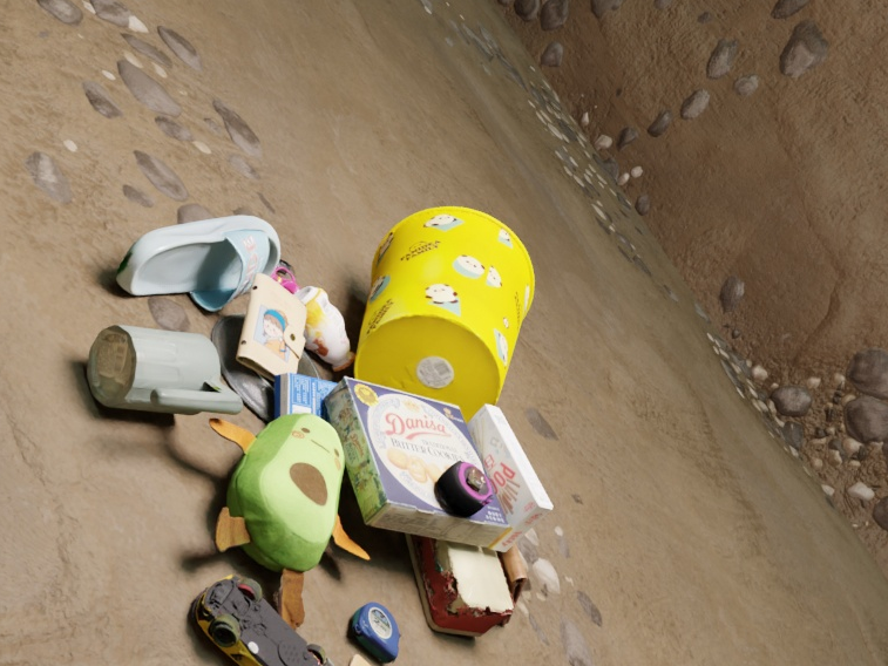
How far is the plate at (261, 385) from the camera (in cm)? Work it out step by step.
Edge pixels: (211, 334), (274, 410)
Real size: about 11.6 cm
Size in pixels = sqrt((274 - 211)^2 + (410 - 334)^2) = 99 px
Focal length: about 1080 px
Depth = focal length * real size / size in pixels = 1080 * 11.6 / 99 = 126.5 cm
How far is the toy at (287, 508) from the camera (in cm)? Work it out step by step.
Edge pixels: (293, 413), (294, 628)
Real size: about 21.4 cm
Size in pixels = sqrt((294 - 293)^2 + (628 - 413)^2) = 215 px
Depth = focal length * real size / size in pixels = 1080 * 21.4 / 215 = 107.5 cm
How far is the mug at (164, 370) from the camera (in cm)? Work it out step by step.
Edge pixels: (88, 386), (241, 399)
Real size: about 14.9 cm
Size in pixels = sqrt((241 - 88)^2 + (399 - 386)^2) = 154 px
Depth = focal length * real size / size in pixels = 1080 * 14.9 / 154 = 104.5 cm
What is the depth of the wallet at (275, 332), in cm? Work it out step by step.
Edge pixels: (284, 288), (264, 377)
Real size: about 10.5 cm
Size in pixels = sqrt((284 - 264)^2 + (377 - 288)^2) = 91 px
Depth = focal length * real size / size in pixels = 1080 * 10.5 / 91 = 124.6 cm
